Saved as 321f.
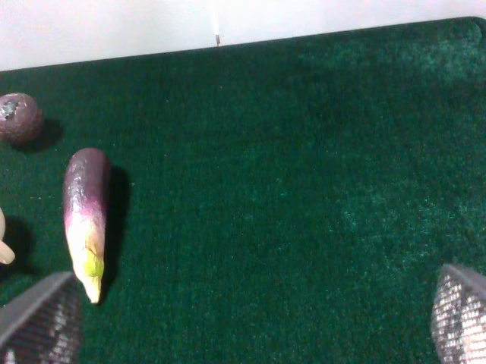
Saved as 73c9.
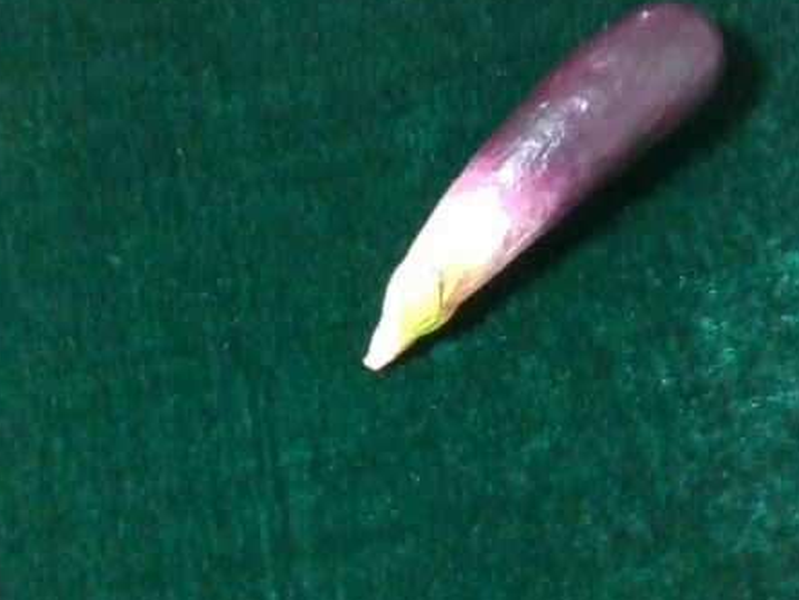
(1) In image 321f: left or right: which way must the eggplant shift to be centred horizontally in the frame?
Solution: right
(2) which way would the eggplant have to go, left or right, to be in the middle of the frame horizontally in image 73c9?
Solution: left
